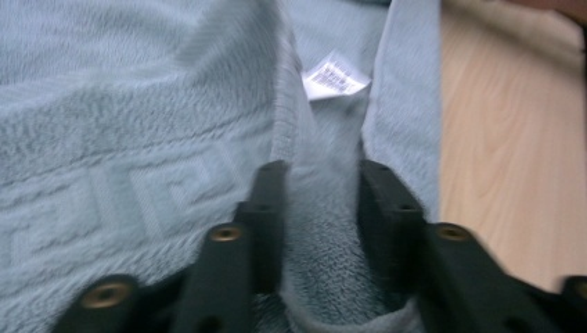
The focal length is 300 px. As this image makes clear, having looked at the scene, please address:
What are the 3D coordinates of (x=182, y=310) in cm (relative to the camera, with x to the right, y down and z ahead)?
(-1.9, 2.4, 5.0)

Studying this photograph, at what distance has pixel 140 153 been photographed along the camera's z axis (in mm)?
124

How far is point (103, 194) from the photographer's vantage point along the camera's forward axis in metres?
0.103

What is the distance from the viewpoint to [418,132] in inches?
7.08

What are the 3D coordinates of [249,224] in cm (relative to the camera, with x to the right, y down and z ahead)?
(-1.1, 1.4, 7.5)

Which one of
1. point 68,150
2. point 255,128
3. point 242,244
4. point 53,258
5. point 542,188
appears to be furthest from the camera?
point 542,188

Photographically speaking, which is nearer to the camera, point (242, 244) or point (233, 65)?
point (242, 244)

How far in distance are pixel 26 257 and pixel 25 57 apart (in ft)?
0.375

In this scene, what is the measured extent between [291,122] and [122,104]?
0.080 meters

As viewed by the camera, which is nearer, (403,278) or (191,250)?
(403,278)

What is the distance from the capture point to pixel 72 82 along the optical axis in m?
0.140

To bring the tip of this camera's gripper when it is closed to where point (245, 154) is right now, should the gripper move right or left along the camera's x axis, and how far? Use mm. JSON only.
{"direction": "left", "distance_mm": 33}

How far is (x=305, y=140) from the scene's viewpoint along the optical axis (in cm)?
13.3

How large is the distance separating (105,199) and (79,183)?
1.2 centimetres

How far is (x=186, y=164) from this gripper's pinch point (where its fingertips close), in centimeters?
5.8

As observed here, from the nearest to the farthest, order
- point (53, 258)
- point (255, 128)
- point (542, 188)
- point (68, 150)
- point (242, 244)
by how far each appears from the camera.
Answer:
point (242, 244)
point (53, 258)
point (68, 150)
point (255, 128)
point (542, 188)

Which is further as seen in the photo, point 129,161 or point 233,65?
point 233,65

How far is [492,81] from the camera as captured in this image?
26.3cm

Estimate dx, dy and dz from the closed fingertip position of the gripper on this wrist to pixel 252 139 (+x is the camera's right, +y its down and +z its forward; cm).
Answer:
(-3.0, -2.1, 3.9)

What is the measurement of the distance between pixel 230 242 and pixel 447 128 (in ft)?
0.633

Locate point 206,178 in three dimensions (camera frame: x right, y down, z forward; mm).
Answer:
(-36, 5, 126)

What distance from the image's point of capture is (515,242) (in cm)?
17.2

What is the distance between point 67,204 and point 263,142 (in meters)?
0.085

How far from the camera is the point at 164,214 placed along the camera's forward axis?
0.104 metres

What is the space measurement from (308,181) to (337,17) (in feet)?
0.616

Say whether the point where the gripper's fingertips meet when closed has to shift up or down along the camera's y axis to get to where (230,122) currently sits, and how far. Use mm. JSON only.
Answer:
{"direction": "up", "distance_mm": 30}

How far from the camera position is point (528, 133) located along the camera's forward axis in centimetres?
23.4
